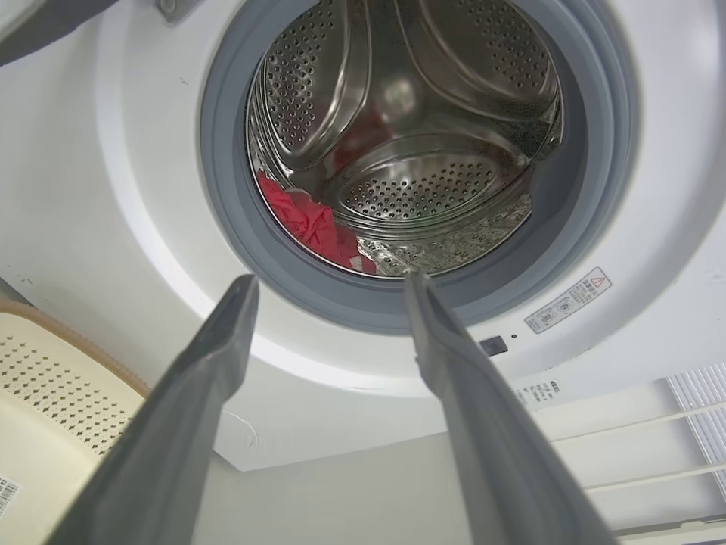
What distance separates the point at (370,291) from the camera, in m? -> 0.441 m.
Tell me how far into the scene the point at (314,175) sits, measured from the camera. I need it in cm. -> 73.6 cm.
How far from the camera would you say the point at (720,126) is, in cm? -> 25.9 cm.
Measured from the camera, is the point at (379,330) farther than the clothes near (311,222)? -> No.
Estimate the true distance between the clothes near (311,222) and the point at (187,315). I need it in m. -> 0.208 m.
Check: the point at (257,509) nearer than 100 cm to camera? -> Yes.
